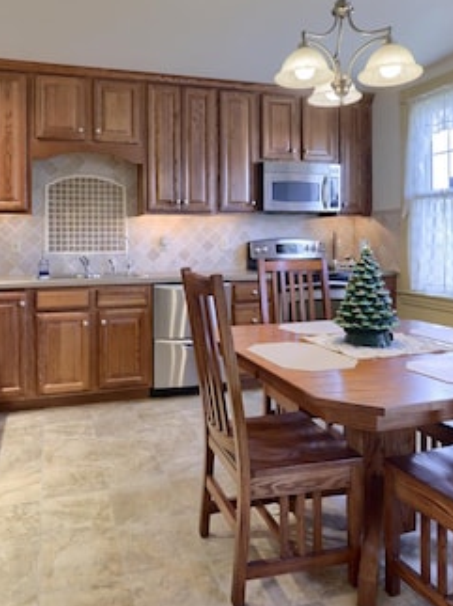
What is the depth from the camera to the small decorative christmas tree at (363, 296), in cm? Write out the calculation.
Opposite edges: (366, 243), (346, 342)
Physical span across the line of sight: about 37.4 cm
Span in the image = sqrt((366 - 346)^2 + (342 - 243)^2) = 101 px
Focal length: about 510 px
Depth = focal length * physical span / span in the image = 510 * 37.4 / 101 = 188.9 cm
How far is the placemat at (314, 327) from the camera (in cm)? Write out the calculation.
Opposite edges: (281, 329), (340, 326)
Physical span across the line of sight: about 25.9 cm
Span in the image = sqrt((340 - 281)^2 + (329 - 326)^2) = 59 px
Depth = focal length * physical span / span in the image = 510 * 25.9 / 59 = 223.9 cm
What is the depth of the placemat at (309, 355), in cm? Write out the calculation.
Opposite edges: (248, 350), (356, 360)
Physical span across the line of sight: about 37.5 cm
Span in the image = sqrt((356 - 248)^2 + (360 - 350)^2) = 108 px
Depth = focal length * physical span / span in the image = 510 * 37.5 / 108 = 177.1 cm
